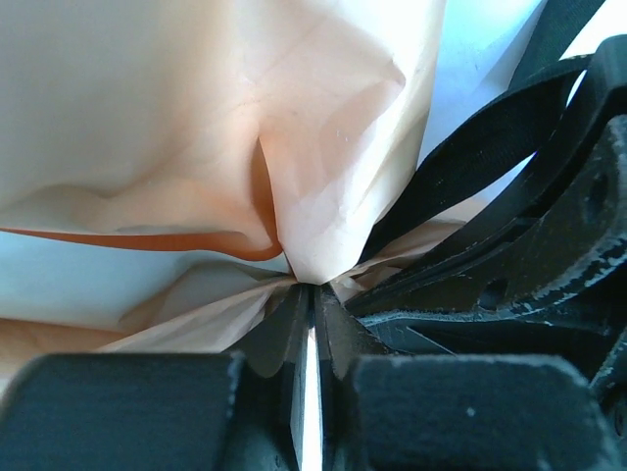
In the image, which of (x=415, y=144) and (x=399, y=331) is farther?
(x=399, y=331)

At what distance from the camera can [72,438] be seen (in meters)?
0.029

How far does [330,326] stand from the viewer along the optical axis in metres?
0.094

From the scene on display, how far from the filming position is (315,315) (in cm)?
10.2

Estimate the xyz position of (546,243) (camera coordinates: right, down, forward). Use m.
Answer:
(0.046, 0.000, 0.076)

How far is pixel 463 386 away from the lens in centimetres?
3.2

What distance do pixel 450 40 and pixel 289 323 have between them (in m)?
0.123

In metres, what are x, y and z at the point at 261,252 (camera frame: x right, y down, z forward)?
(-0.018, 0.004, 0.125)

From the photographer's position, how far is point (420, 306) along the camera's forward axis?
0.373 feet

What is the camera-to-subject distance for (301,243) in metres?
0.115

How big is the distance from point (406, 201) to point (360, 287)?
4.0 centimetres

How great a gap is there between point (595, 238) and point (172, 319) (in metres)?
0.109

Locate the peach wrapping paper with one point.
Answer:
[196,129]

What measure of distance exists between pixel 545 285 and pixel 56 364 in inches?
2.90

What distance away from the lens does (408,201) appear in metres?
0.124

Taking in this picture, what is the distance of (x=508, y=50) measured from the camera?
15.4 cm
